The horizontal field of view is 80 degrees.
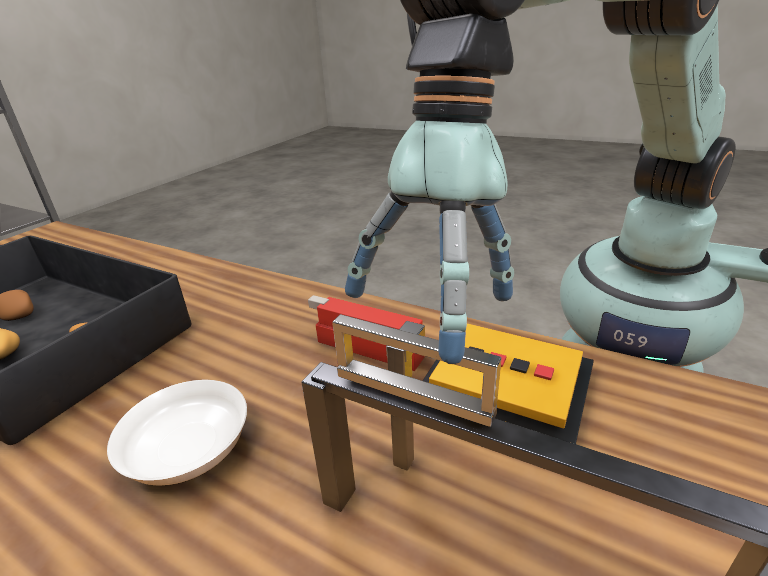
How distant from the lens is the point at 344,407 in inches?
22.22

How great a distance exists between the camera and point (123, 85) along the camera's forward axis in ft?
14.51

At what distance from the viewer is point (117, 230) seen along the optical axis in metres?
3.88

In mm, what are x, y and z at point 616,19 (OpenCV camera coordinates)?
(268, -310, 532)

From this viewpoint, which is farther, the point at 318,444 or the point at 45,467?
the point at 45,467

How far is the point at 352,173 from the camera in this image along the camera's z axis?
197.39 inches

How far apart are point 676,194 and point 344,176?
4.38 m

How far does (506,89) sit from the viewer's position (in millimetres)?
5935

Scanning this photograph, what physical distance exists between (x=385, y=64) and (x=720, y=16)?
3.88 metres

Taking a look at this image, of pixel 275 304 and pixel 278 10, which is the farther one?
pixel 278 10

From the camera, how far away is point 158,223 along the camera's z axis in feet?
13.05

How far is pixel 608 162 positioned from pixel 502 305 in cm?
322.4

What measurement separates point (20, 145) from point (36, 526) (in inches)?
75.92

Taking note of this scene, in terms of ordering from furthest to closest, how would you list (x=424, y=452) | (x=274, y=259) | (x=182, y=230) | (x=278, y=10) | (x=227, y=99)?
1. (x=278, y=10)
2. (x=227, y=99)
3. (x=182, y=230)
4. (x=274, y=259)
5. (x=424, y=452)

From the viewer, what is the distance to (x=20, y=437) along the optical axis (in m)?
0.75

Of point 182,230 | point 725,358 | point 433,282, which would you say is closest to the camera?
point 725,358

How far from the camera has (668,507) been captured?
37.2 centimetres

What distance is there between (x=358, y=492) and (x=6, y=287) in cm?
110.2

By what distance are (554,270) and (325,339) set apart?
7.639 feet

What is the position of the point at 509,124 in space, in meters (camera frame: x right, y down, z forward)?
(1.664, -2.168, 6.117)

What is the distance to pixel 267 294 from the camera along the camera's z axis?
113.3 cm

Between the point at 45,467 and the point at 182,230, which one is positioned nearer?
the point at 45,467

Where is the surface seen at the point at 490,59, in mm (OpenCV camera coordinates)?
(74, -159, 320)
